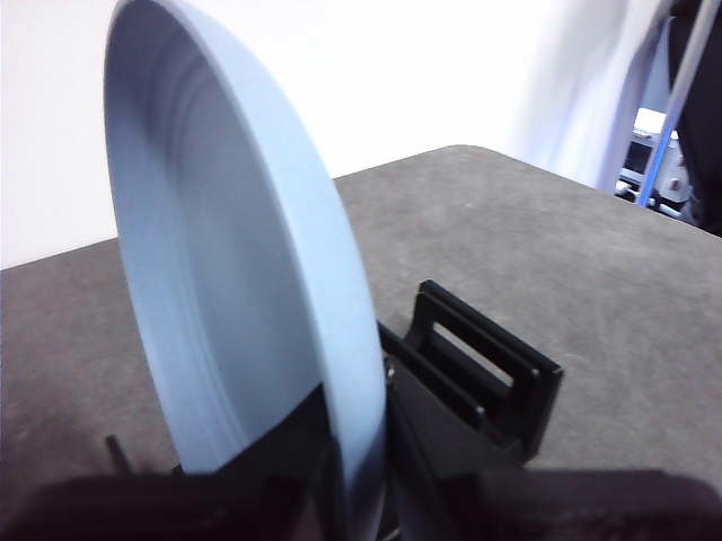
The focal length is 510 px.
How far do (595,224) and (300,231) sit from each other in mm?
614

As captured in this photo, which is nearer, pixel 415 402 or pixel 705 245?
pixel 415 402

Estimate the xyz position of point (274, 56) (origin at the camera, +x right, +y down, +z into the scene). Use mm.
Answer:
(-107, -243, 581)

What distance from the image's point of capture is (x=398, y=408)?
0.336 feet

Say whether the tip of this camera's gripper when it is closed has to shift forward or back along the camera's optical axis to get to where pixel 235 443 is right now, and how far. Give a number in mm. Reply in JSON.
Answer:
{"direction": "forward", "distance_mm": 73}

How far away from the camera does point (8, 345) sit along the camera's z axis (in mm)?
410

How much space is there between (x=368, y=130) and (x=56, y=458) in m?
0.537

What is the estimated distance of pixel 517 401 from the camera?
1.049 feet

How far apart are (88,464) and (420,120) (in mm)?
623

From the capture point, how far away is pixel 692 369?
1.387ft

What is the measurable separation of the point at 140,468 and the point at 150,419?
0.130ft

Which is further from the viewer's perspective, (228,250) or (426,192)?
(426,192)

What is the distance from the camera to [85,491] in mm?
55

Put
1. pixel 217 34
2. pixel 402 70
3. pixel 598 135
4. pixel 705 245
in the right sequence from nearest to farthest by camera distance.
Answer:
pixel 217 34 → pixel 705 245 → pixel 402 70 → pixel 598 135

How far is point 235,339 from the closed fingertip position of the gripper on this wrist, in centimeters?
8.3

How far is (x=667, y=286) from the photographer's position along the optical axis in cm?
52.2

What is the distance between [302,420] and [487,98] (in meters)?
0.851

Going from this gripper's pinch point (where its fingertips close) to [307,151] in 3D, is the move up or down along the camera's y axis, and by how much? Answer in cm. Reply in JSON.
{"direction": "up", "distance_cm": 4.9}

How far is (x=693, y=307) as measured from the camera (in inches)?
19.44

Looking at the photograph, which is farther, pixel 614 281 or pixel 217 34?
pixel 614 281

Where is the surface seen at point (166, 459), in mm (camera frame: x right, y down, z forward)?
(-131, 121, 332)

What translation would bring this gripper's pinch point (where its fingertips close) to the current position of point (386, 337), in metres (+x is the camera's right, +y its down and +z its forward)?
(0.011, 0.016, 0.194)

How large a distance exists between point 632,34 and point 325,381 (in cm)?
125.7

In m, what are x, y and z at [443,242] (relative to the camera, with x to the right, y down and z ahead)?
(0.083, -0.032, 0.575)

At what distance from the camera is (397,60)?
697 mm

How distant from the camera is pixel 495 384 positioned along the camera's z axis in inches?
13.42

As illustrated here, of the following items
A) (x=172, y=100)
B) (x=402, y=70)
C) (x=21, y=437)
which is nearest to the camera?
(x=172, y=100)
